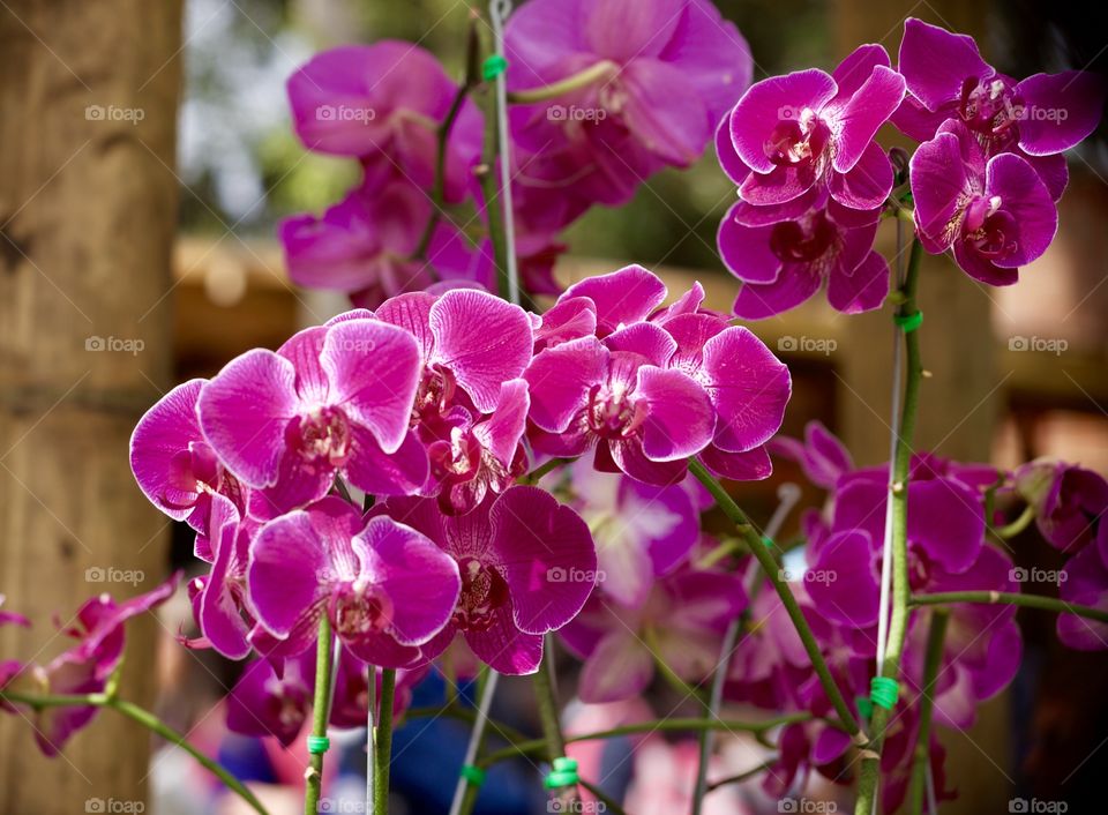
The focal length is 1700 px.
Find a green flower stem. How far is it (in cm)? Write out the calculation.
Pixel: (652, 728)
Edges: (479, 763), (836, 722)
Apparent size = √((836 - 479)² + (763 - 722)²) = 359 px
Actual size ≈ 15.1 cm
Distance from the camera = focal length × actual size / apparent size = 1700 × 15.1 / 359 = 71.5 cm
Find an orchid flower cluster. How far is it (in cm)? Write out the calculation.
Pixel: (858, 181)
Edges: (719, 226), (1100, 109)
Apparent size = √((1100 - 719)² + (226 - 109)²) = 399 px
Actual size ≈ 15.0 cm
Distance from the camera = focal length × actual size / apparent size = 1700 × 15.0 / 399 = 63.9 cm
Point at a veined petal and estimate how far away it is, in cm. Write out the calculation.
Pixel: (543, 558)
Edges: (523, 487), (560, 627)
Apparent size = √((560 - 523)² + (627 - 487)²) = 145 px
Actual size ≈ 5.0 cm
Distance from the camera = focal length × actual size / apparent size = 1700 × 5.0 / 145 = 58.6 cm
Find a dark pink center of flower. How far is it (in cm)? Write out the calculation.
Pixel: (479, 596)
Edges: (474, 630), (481, 562)
Apparent size = √((481 - 474)² + (630 - 562)²) = 68 px
Actual size ≈ 2.4 cm
Distance from the camera = focal length × actual size / apparent size = 1700 × 2.4 / 68 = 60.0 cm
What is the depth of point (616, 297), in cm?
61.5
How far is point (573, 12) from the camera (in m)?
0.86
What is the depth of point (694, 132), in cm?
84.1
